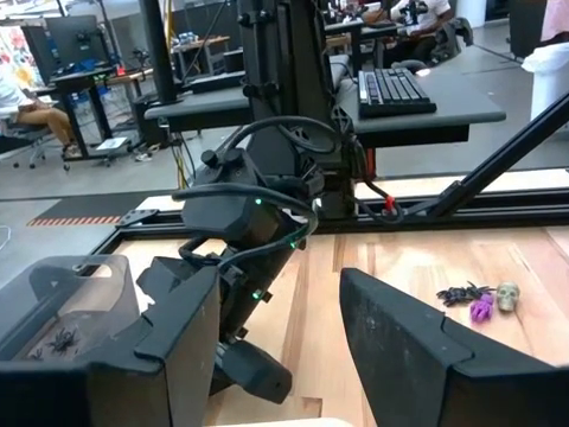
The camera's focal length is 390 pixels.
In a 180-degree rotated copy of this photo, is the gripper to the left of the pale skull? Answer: no
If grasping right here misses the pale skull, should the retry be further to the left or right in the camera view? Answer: right
